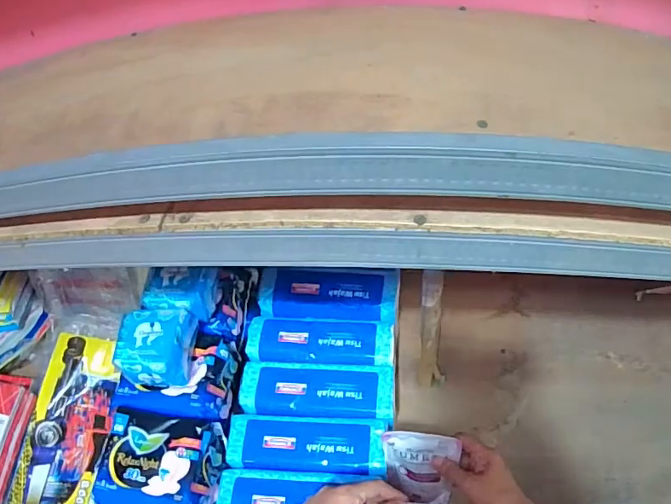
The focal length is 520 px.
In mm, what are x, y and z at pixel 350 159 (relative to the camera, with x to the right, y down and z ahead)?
(7, -47, 266)

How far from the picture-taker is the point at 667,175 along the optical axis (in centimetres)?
24.1

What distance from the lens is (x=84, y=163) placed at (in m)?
0.290

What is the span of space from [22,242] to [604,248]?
40.8cm

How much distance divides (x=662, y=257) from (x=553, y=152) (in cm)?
12.0

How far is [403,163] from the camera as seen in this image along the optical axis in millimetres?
264

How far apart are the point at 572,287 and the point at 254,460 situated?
0.546m

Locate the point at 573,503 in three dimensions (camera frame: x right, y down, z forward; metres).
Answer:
(0.311, 0.326, 0.577)

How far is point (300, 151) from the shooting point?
0.878 ft

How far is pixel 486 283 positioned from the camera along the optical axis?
0.794m

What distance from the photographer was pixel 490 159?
0.255 metres

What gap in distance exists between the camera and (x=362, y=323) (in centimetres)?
66.6

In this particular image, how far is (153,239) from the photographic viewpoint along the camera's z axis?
0.329 m

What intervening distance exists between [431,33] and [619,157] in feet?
0.842

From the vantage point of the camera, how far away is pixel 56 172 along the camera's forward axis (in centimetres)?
29.4

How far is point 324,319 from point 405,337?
0.157 meters

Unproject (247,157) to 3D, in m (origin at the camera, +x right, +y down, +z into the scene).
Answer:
(-0.047, -0.050, 0.271)
